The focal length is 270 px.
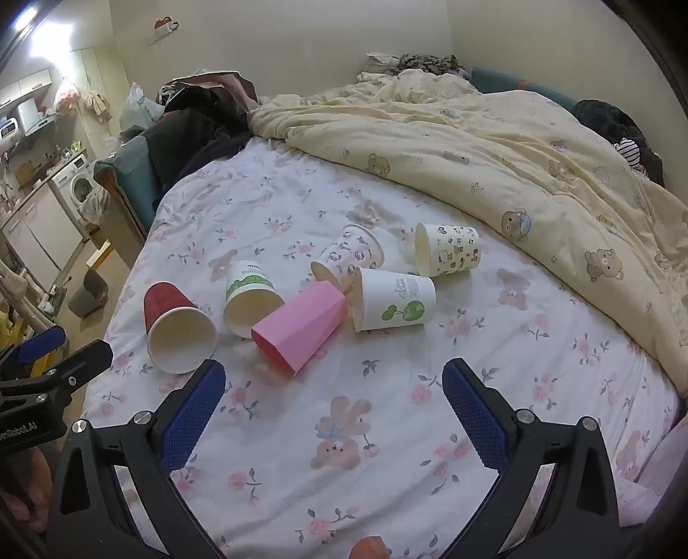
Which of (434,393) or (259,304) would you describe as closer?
(434,393)

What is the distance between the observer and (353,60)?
112.9 cm

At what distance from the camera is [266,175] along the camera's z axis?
587 mm

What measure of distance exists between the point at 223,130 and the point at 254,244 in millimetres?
860

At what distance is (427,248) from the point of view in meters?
0.291

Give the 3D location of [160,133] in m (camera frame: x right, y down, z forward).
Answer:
(-0.507, -0.450, 0.559)

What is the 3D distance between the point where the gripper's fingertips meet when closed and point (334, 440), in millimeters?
137

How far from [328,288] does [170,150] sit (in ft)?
2.342

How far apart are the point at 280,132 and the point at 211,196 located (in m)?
0.347

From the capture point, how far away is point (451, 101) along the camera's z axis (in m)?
0.677

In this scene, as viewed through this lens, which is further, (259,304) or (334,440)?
(259,304)

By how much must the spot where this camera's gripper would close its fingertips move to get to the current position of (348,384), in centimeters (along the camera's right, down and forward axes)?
(1.5, 6.4, 12.8)

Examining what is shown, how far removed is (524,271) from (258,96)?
4.827 feet

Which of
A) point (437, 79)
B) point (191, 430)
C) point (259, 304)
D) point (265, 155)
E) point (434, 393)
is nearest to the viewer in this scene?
point (191, 430)

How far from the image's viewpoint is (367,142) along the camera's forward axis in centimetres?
49.0

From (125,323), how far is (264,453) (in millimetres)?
295

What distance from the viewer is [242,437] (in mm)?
227

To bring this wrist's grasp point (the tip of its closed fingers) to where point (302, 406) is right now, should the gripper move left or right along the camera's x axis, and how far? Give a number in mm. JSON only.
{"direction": "left", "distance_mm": 32}

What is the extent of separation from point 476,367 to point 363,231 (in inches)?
8.12

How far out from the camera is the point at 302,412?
24.1 centimetres

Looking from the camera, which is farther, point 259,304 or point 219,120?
point 219,120

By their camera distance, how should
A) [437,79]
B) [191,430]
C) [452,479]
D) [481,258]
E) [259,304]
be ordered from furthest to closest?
1. [437,79]
2. [481,258]
3. [259,304]
4. [452,479]
5. [191,430]

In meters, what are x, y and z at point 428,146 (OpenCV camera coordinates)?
(0.185, -0.270, 0.438)

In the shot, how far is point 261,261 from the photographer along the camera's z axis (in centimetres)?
39.8

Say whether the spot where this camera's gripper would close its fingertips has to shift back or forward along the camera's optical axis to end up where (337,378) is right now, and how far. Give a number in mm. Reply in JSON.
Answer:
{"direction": "forward", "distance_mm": 134}

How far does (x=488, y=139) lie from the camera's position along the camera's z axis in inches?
19.15

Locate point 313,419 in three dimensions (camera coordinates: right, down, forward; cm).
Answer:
(-1.9, 13.0, 23.5)
